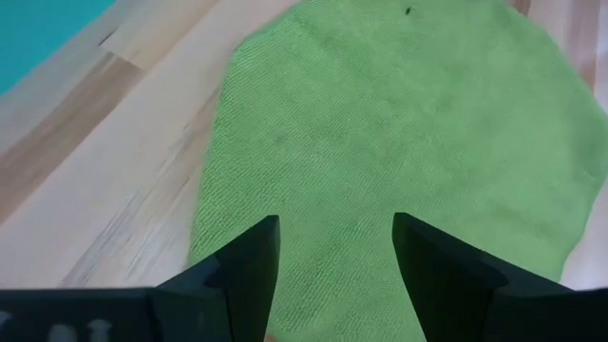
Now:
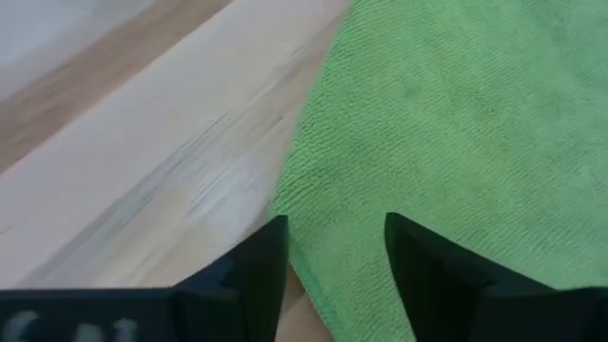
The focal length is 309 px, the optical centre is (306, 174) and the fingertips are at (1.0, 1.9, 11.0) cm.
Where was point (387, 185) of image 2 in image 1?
[278, 212]
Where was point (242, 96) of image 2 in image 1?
[150, 172]
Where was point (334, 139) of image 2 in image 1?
[230, 191]
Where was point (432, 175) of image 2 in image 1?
[308, 195]
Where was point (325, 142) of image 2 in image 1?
[223, 195]
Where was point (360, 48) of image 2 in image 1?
[235, 117]
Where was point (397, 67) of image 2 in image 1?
[266, 124]
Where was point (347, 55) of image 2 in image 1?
[226, 125]
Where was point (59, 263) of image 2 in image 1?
out of view
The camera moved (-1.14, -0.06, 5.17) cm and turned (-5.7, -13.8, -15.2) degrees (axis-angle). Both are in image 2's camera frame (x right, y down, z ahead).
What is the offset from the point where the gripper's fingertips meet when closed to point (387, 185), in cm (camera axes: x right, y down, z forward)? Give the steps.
Same point in image 1: (278, 212)
Lens distortion: small
Corrected for the turn = (278, 212) rotated by (5.7, 13.8, 15.2) degrees = (347, 183)
Parallax in x = 347 − 387 = -40 px
Pixels from centre = 347 − 306 = 41 px
Depth = (focal length × move right − pixels from centre × move ahead) ÷ parallax = (309 × (-1.14) − 41 × 5.17) ÷ (-40) = (-352.26 − 211.97) ÷ (-40) = -564.23 ÷ (-40) = 14.1 cm
Right of the camera = (x − centre x) × depth ÷ focal length = (387 − 306) × 14.1 ÷ 309 = 3.7 cm
Down from the camera = (y − centre y) × depth ÷ focal length = (185 − 174) × 14.1 ÷ 309 = 0.5 cm
Offset = (right, down, depth) − fingertips = (3.7, 0.5, 14.1) − (1.0, 1.9, 11.0) = (2.7, -1.4, 3.1) cm
If I closed now, would that point be between the fingertips? no
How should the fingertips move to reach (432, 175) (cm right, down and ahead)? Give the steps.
Same point in image 1: (308, 195)
Lens distortion: small
Corrected for the turn = (308, 195) rotated by (5.7, 13.8, 15.2) degrees = (381, 174)
Parallax in x = 381 − 432 = -51 px
Pixels from centre = 381 − 306 = 75 px
Depth = (focal length × move right − pixels from centre × move ahead) ÷ parallax = (309 × (-1.14) − 75 × 5.17) ÷ (-51) = (-352.26 − 387.75) ÷ (-51) = -740.01 ÷ (-51) = 14.5 cm
Right of the camera = (x − centre x) × depth ÷ focal length = (432 − 306) × 14.5 ÷ 309 = 5.9 cm
Down from the camera = (y − centre y) × depth ÷ focal length = (175 − 174) × 14.5 ÷ 309 = 0.0 cm
Offset = (right, down, depth) − fingertips = (5.9, 0.0, 14.5) − (1.0, 1.9, 11.0) = (4.9, -1.9, 3.5) cm
If I closed now, would that point be between the fingertips? no
